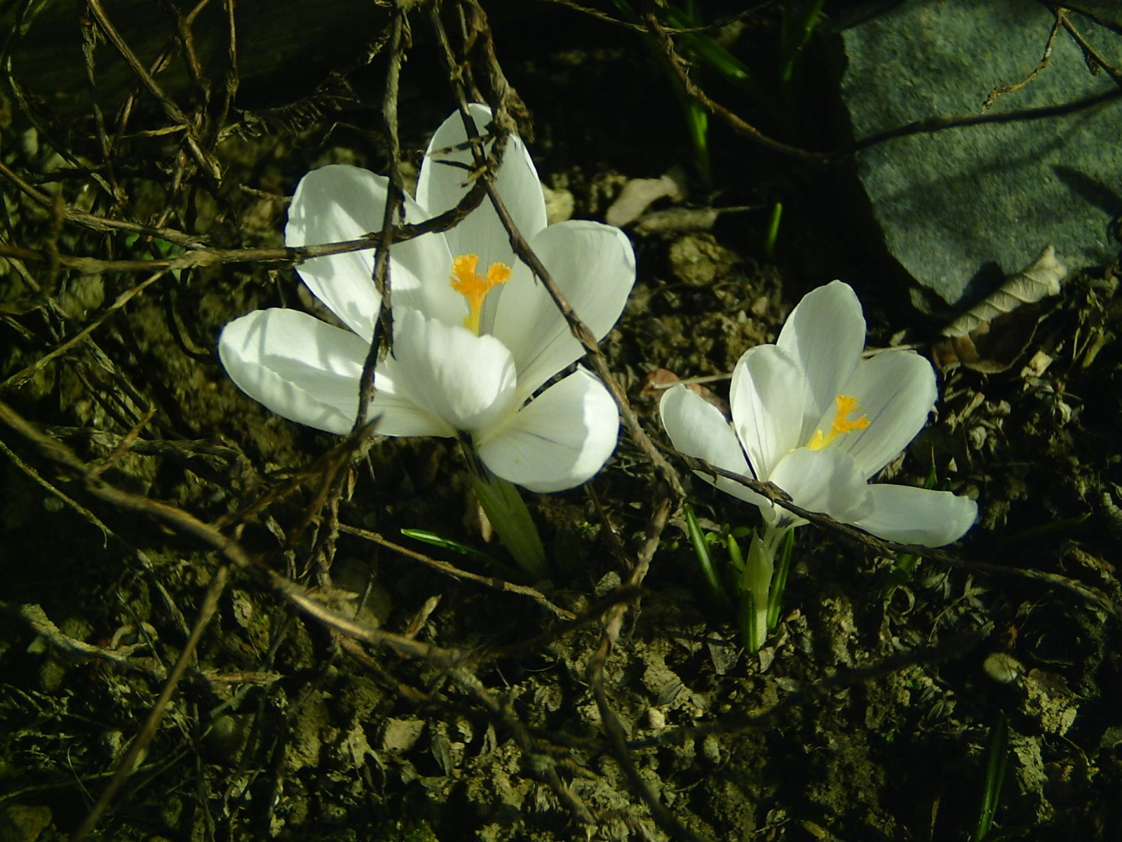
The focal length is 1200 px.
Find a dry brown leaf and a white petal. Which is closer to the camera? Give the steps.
Dry brown leaf: pixel (1002, 320), depth ≈ 30.0 cm
White petal: pixel (353, 272), depth ≈ 24.2 cm
Comparison: 24.2 < 30.0
Closer: white petal
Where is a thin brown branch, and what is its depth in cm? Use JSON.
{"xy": [460, 572], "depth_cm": 24.4}
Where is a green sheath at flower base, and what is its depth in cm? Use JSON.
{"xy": [510, 521], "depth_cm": 26.0}
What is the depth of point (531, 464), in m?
0.22
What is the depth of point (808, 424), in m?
0.26
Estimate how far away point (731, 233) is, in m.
0.32
